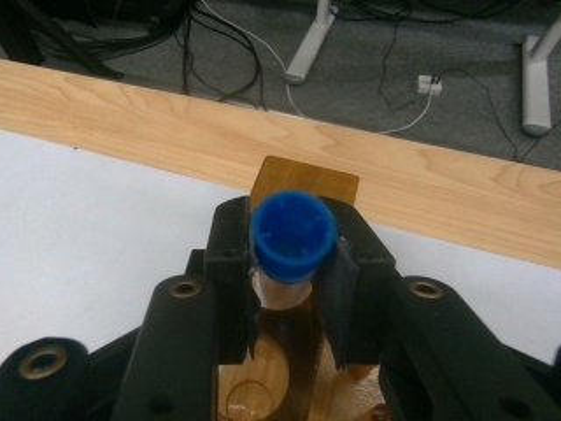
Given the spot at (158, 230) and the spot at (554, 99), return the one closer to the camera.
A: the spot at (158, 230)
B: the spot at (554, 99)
A
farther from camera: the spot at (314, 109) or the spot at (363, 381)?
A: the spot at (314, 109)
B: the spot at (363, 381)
A
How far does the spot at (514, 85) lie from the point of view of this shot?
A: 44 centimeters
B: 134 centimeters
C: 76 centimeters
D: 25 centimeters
B
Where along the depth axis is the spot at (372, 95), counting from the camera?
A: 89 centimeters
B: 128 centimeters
B
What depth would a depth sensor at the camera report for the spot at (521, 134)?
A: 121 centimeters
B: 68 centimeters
A
